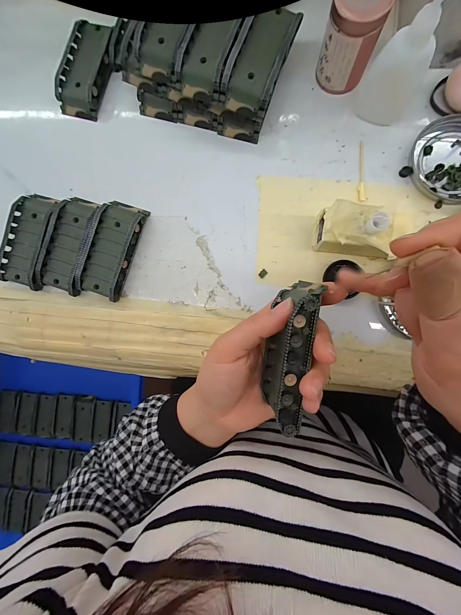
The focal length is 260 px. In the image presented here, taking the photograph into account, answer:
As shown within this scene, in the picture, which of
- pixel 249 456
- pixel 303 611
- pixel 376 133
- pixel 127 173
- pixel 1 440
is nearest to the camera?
pixel 303 611

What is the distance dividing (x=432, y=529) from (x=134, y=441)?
0.232 meters

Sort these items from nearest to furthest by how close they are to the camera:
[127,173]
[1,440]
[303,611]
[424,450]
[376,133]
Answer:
[303,611]
[424,450]
[376,133]
[127,173]
[1,440]

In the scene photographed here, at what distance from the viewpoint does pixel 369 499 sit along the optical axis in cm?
18.2

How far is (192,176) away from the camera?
0.269 meters

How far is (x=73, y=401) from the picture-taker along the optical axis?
56.4cm

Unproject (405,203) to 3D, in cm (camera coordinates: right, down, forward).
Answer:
(14.6, -8.6, 21.6)

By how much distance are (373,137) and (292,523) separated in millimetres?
329

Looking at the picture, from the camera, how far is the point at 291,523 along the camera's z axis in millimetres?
167

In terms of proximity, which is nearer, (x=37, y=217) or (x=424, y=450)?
(x=424, y=450)

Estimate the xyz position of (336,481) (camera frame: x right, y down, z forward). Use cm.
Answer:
(7.9, 13.0, 19.5)

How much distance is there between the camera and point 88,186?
284 millimetres

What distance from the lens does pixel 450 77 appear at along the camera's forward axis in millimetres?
236

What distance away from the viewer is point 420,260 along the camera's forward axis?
11.0 centimetres

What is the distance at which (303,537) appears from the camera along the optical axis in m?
0.162

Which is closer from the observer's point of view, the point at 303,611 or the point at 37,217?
the point at 303,611

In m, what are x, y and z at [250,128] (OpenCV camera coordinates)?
(0.019, -0.175, 0.255)

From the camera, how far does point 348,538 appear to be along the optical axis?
0.161m

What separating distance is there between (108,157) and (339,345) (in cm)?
31.8

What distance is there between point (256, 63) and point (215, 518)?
353mm

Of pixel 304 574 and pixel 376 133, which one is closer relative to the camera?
pixel 304 574

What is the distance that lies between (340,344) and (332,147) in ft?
0.631

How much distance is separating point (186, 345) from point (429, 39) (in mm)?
302
